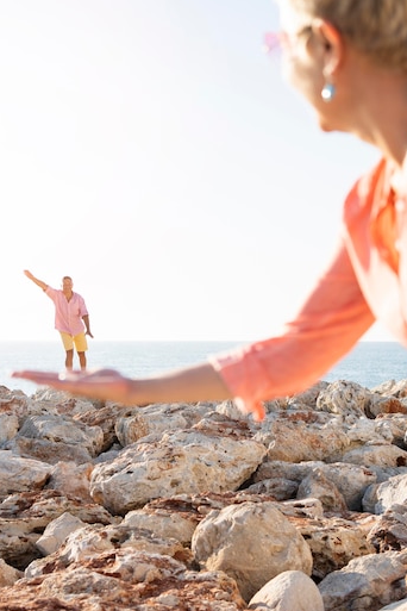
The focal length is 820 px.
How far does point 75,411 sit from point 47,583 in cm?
622

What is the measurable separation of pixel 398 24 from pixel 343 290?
57 cm

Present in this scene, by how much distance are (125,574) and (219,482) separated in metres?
2.21

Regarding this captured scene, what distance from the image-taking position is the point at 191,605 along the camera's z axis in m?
2.90

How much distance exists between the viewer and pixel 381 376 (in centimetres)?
4108

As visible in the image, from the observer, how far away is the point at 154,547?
142 inches

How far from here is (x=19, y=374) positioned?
58.8 inches

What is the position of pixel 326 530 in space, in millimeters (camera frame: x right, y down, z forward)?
(608, 1110, 4038)

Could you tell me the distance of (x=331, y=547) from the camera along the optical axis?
156 inches

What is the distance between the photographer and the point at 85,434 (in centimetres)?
714

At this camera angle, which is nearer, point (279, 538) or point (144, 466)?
point (279, 538)

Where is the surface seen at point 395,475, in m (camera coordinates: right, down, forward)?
(1.33, 1.18, 5.67)

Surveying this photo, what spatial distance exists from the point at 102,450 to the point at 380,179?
623 cm

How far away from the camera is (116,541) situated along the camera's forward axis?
3.68 metres

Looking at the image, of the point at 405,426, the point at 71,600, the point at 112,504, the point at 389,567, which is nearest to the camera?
the point at 71,600

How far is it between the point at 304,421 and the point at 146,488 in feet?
7.50

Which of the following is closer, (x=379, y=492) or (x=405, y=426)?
(x=379, y=492)

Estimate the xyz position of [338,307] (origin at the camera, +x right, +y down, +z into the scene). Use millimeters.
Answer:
(269, 5, 1622)

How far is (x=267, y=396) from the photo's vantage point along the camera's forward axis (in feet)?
5.34

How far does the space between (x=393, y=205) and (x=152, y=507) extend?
10.3 feet

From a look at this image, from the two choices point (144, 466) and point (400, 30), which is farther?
point (144, 466)

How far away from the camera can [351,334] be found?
1649mm

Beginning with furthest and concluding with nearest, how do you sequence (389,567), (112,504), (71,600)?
(112,504), (389,567), (71,600)
